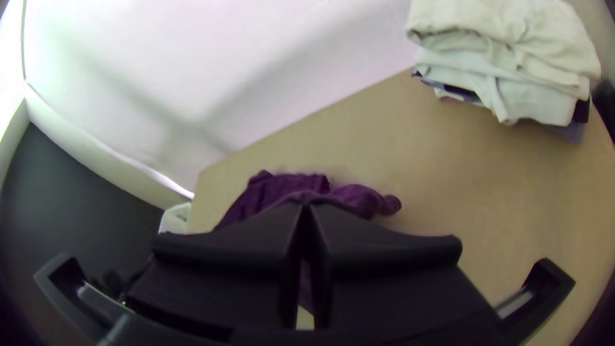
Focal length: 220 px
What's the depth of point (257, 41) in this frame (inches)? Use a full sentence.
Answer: Seen from the camera, point (257, 41) lies at a depth of 18.6 inches.
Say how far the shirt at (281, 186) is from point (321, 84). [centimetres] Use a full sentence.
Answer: The straight-line distance between the shirt at (281, 186) and point (321, 84) is 29.0 centimetres.
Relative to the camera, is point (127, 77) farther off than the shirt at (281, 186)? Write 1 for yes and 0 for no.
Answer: 1
